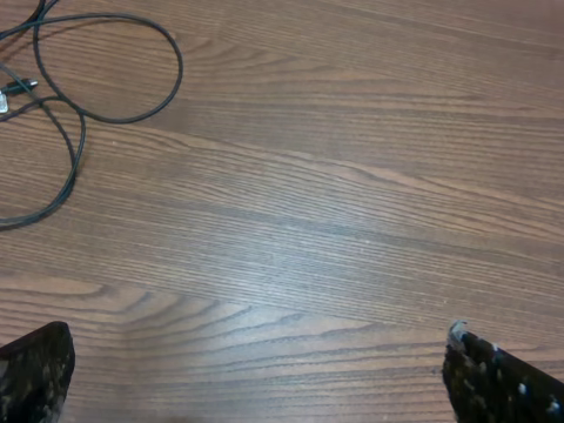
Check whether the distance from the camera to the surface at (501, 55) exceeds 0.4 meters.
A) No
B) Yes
B) Yes

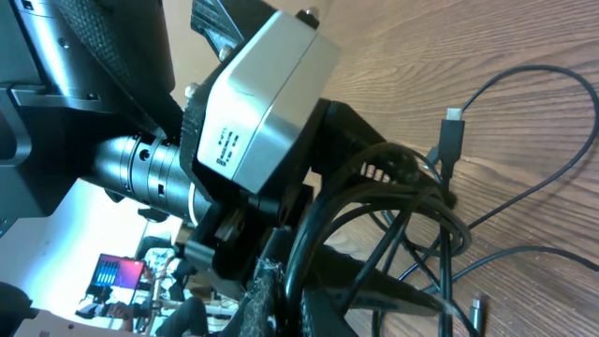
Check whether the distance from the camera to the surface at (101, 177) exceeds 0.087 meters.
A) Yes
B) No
A) Yes

